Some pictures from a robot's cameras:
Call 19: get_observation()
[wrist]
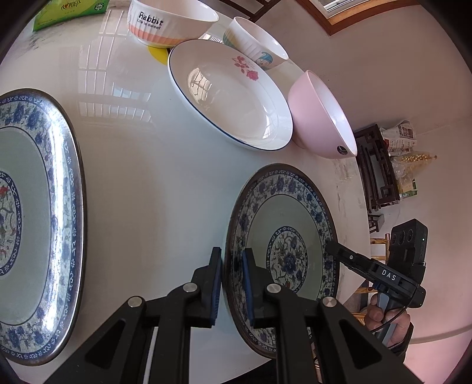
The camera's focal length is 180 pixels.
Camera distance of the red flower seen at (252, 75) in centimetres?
21.3 cm.
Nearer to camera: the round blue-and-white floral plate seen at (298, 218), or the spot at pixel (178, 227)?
The spot at pixel (178, 227).
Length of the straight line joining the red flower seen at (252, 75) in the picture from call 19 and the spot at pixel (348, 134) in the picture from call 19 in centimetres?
19.4 cm.
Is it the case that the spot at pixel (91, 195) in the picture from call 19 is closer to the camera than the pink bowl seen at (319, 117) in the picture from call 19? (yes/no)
Yes.
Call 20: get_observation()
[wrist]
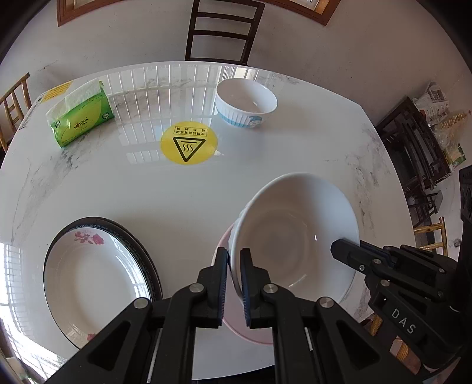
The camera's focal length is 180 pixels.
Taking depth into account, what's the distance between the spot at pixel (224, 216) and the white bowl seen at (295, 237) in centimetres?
12.5 cm.
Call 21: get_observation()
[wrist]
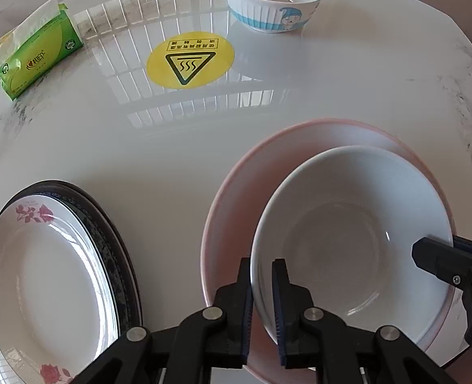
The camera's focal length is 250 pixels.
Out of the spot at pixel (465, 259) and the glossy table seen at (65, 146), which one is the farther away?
The glossy table seen at (65, 146).
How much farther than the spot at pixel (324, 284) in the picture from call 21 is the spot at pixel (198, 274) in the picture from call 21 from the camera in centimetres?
3.5 cm.
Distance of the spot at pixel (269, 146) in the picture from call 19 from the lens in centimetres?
17.8 cm.
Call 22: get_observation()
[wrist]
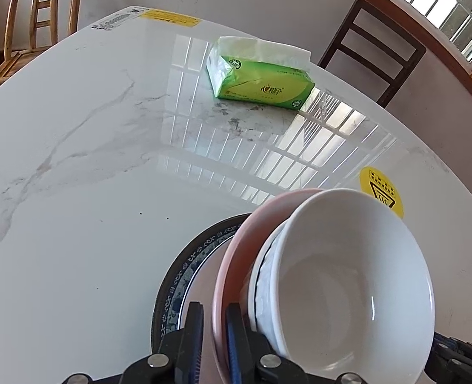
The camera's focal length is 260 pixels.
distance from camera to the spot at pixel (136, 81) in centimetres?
31.6 cm.
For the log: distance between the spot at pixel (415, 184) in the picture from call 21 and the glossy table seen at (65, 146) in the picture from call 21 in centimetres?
29.5 cm.
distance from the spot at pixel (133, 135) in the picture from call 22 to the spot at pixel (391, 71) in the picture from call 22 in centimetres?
113.7 cm.
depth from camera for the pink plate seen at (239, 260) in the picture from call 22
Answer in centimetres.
11.8 cm.
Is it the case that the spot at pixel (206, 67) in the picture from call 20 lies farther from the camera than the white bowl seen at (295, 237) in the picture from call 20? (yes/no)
Yes.
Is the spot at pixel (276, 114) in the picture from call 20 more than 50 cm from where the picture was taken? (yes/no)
No.
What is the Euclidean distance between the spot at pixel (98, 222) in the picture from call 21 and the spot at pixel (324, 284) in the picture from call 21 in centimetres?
15.9 cm.
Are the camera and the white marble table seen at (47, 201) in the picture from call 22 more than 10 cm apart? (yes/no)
Yes.
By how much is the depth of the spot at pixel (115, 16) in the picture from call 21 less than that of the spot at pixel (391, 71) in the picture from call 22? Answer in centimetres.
64.0 cm.
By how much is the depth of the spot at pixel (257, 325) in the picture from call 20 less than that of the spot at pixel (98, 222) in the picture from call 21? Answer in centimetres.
9.1 cm.
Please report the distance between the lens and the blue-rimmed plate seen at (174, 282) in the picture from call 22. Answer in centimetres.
16.6 cm.
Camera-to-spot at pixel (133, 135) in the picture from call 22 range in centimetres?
26.2 cm.
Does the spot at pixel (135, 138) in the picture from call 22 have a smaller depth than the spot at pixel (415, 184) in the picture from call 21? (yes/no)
No.
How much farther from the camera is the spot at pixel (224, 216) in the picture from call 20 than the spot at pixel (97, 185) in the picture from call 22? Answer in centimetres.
3.9 cm.
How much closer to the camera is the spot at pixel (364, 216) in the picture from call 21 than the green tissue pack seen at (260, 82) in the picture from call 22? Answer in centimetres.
17.4 cm.
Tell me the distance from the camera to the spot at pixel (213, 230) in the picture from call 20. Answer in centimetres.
24.7 cm.
